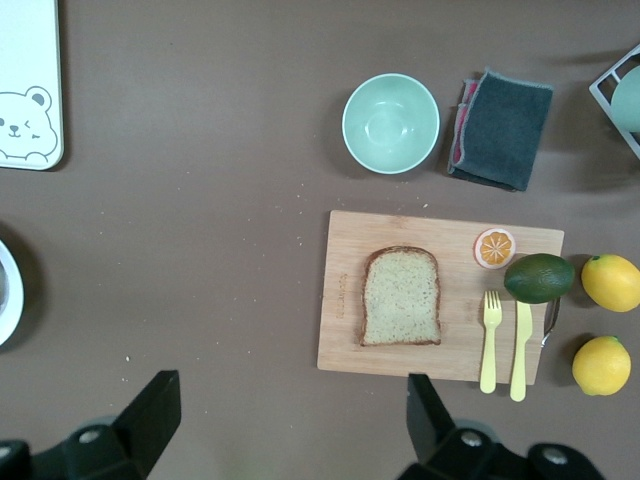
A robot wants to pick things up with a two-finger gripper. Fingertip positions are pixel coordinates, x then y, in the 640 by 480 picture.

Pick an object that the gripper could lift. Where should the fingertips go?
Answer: [[520, 306], [554, 248]]

